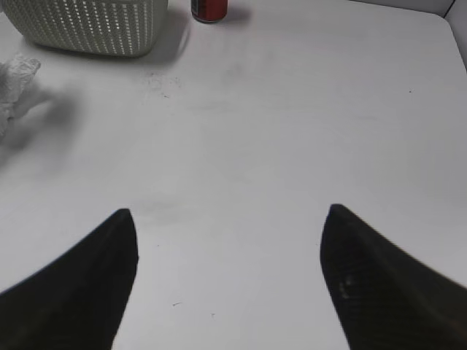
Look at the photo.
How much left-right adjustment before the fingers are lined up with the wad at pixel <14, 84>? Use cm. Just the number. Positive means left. 23.4
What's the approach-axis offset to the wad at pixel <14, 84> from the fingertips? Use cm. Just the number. 30.5
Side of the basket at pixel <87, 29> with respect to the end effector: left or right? left
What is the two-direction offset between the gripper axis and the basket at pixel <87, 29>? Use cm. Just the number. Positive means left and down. 16.5, -3.9
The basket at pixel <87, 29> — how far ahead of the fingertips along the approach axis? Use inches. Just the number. 14.3
